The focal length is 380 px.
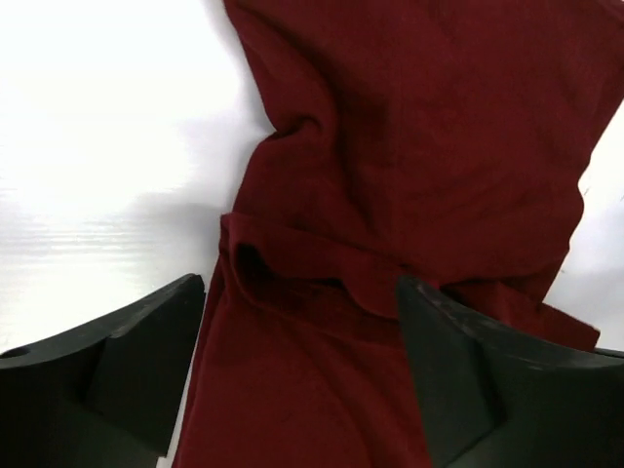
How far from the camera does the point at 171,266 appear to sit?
0.201m

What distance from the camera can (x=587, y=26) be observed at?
22.9cm

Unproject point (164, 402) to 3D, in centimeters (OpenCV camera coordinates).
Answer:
(-4.8, 5.1, 12.0)

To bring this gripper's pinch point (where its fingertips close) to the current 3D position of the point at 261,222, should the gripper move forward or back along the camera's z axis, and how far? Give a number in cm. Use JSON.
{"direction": "forward", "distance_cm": 4.1}

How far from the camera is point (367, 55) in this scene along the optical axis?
0.179 metres

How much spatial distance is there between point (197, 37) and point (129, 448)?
0.174 m

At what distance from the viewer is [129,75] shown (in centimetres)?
17.7

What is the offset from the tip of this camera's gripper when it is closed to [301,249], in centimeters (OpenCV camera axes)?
(-0.1, -1.1, 4.6)

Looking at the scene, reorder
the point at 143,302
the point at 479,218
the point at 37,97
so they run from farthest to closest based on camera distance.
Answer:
the point at 479,218, the point at 37,97, the point at 143,302

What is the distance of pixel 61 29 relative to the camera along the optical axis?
0.167m

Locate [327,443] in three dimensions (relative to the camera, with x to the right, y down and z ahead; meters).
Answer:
(0.007, 0.118, 0.219)

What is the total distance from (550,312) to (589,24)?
0.593 feet

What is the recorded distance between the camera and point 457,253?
22.5 centimetres

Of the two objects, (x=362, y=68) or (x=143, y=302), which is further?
(x=362, y=68)

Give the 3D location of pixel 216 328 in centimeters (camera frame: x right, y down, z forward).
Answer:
(-5.1, 4.6, 19.8)

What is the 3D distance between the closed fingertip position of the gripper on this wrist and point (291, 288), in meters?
0.058

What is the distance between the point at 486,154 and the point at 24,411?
22.7cm

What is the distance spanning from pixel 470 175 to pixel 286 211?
0.107 metres

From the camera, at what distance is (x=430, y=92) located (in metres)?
0.195

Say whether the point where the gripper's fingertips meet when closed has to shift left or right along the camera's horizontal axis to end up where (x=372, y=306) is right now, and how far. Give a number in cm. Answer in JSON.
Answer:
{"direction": "right", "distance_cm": 3.6}

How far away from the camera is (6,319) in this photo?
0.601 ft

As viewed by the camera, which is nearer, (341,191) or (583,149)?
(341,191)

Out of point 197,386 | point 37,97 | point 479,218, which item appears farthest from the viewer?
point 479,218

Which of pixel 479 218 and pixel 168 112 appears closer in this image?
pixel 168 112

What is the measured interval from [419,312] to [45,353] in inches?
4.20

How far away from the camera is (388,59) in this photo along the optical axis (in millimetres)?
182
